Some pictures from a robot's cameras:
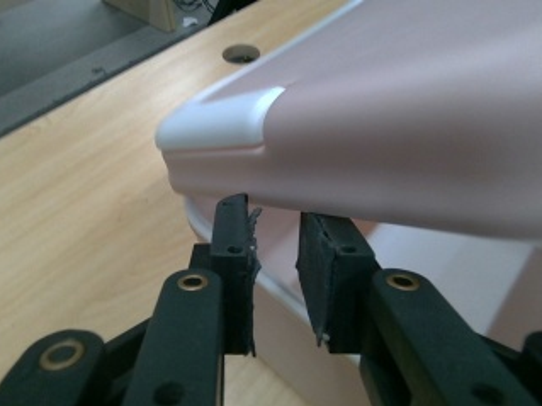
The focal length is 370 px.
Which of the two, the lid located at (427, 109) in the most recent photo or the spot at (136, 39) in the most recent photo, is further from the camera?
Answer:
spot at (136, 39) in the most recent photo
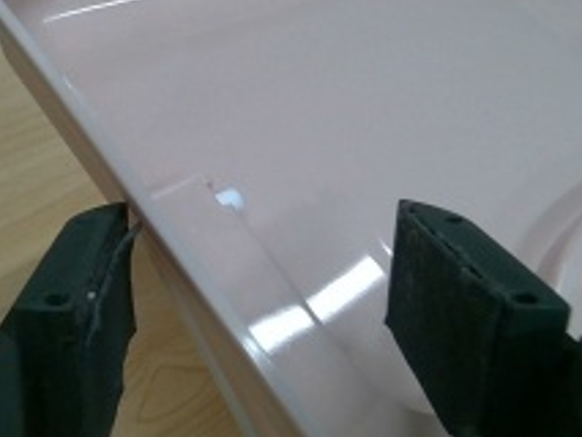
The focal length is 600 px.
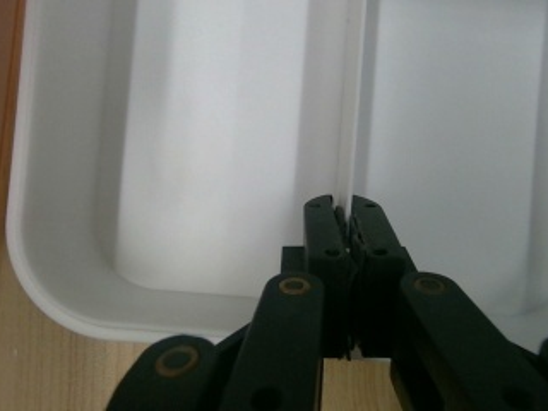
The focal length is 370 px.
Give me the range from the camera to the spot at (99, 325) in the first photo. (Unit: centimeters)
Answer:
25.3
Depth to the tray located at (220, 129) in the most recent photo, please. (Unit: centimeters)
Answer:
12.8
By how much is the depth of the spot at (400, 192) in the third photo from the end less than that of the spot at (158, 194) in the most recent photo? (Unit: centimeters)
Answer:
4.8
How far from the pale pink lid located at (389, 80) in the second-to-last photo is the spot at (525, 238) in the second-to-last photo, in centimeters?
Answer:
6.4
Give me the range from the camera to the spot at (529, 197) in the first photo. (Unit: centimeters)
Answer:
7.2
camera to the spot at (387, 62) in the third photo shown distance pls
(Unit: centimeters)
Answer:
13.2
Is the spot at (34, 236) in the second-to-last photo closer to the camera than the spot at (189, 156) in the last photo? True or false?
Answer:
false
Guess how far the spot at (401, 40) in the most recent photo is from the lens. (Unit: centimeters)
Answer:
13.0
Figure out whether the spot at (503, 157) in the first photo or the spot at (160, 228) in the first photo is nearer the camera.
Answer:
spot at (503, 157) in the first photo
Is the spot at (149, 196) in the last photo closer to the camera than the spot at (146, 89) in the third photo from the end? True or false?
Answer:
true
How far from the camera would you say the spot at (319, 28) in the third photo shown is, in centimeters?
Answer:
12.8
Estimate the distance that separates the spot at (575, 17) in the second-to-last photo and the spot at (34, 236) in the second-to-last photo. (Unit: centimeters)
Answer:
21.4
